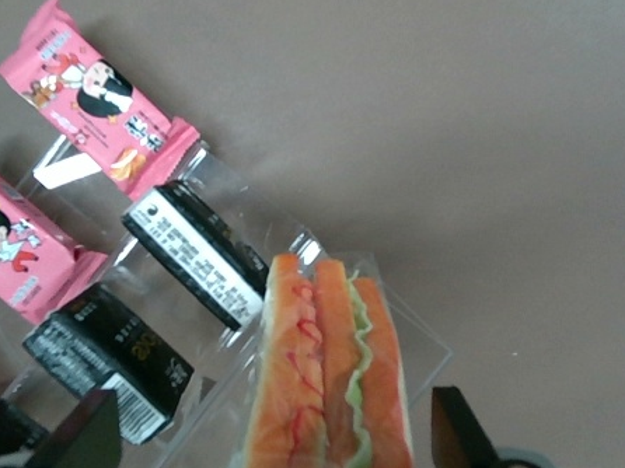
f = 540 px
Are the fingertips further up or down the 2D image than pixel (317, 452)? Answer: up
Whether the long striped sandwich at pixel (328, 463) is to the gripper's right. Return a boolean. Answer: true
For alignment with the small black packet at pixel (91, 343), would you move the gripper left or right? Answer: left
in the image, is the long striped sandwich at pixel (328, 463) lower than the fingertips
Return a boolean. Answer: true
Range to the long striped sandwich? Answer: 5.9 inches
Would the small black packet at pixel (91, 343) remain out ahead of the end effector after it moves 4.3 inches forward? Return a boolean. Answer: false
